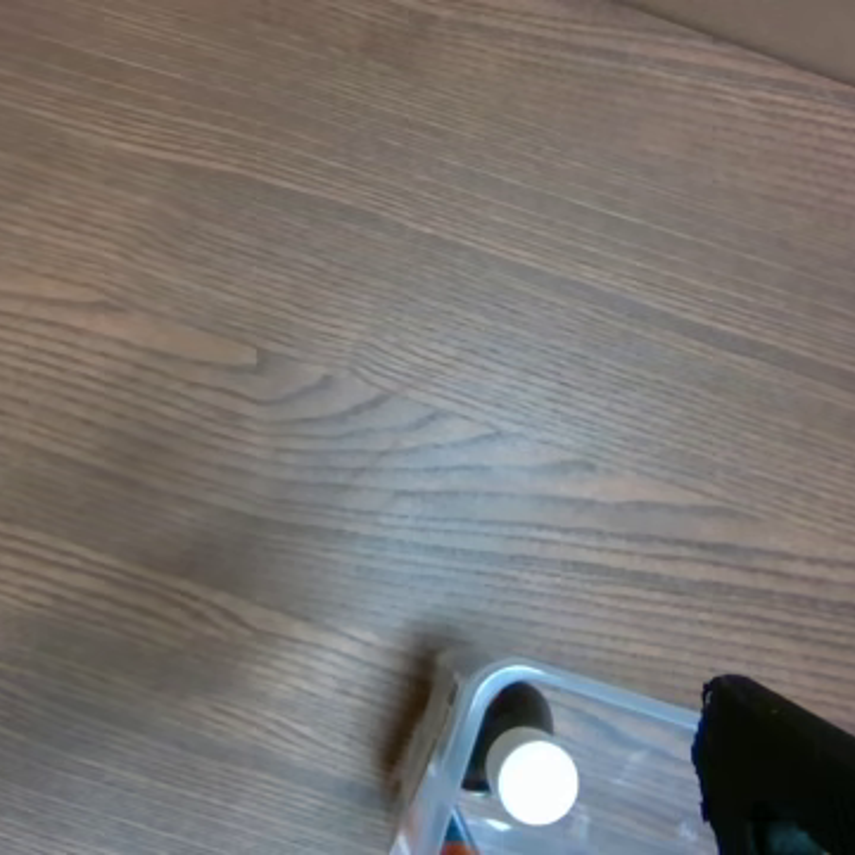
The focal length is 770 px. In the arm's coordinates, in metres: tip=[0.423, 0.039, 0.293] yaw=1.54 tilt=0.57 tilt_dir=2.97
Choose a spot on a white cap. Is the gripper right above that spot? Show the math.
White cap: at (530, 768)
Going straight down, the gripper lands at: (280, 558)
Gap right in the image: about 0.089 m
Gap up in the image: about -0.068 m
Image right, in the arm's axes = (cos(yaw), sin(yaw)) = (cos(1.54), sin(1.54)) = (0.031, 1.000)
Image up, in the arm's axes = (-sin(yaw), cos(yaw)) = (-1.000, 0.031)
Move = gap right * image right + gap up * image up = 0.089 * (0.031, 1.000) + (-0.068) * (-1.000, 0.031) = (0.071, 0.087) m
New position = tip + move = (0.423, 0.039) + (0.071, 0.087) = (0.494, 0.126) m
Distance to move = sqrt(0.071^2 + 0.087^2) = 0.112 m
Lined up (within 0.02 m)? 0.112 >= 0.02, so no
